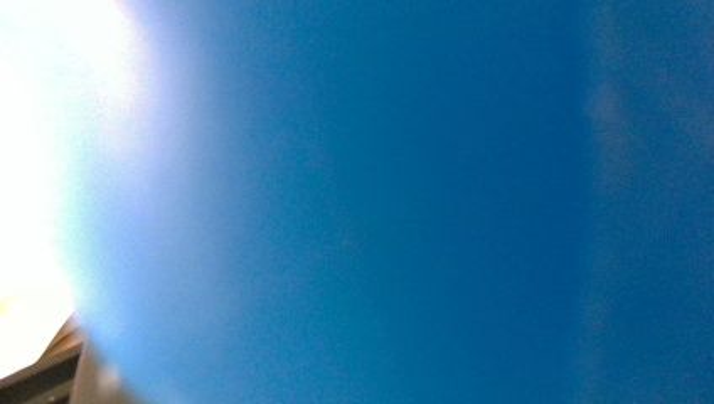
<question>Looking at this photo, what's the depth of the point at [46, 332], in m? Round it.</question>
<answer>Approximately 0.23 m.</answer>
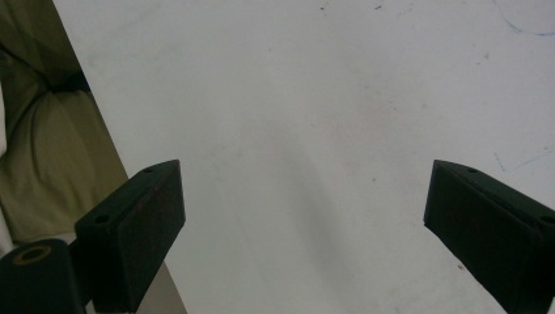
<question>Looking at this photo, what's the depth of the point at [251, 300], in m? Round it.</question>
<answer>Approximately 0.20 m.</answer>
